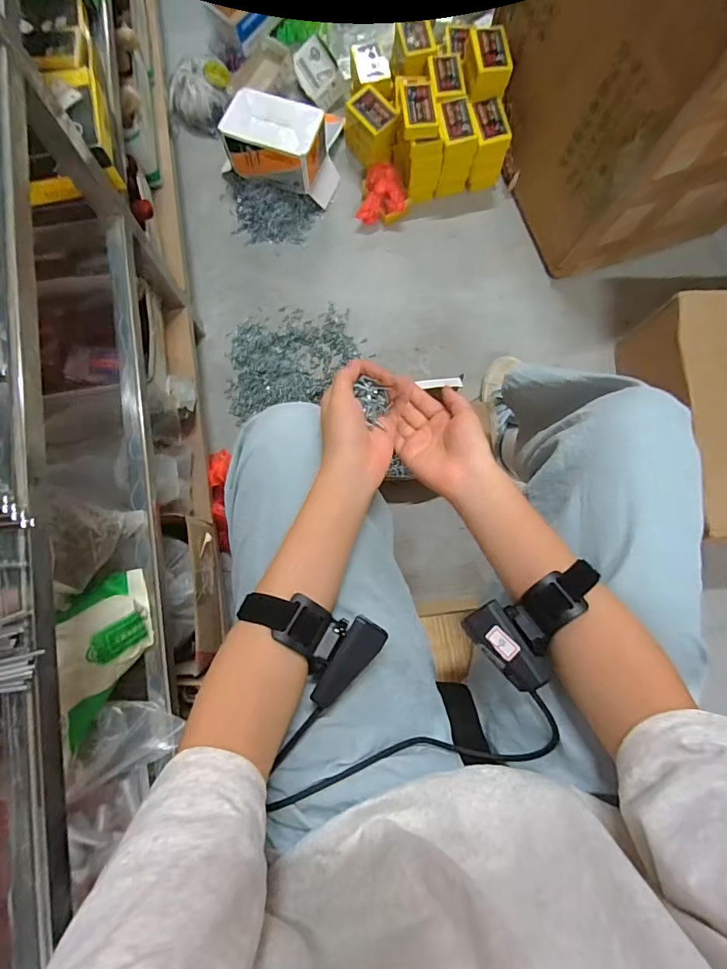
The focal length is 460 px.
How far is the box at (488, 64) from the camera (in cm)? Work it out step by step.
Edges: (483, 27), (490, 100)
Actual span ≈ 13.1 cm
Span in the image = sqrt((490 - 483)^2 + (100 - 27)^2) = 73 px
Depth = focal length * actual span / span in the image = 460 * 13.1 / 73 = 82.5 cm
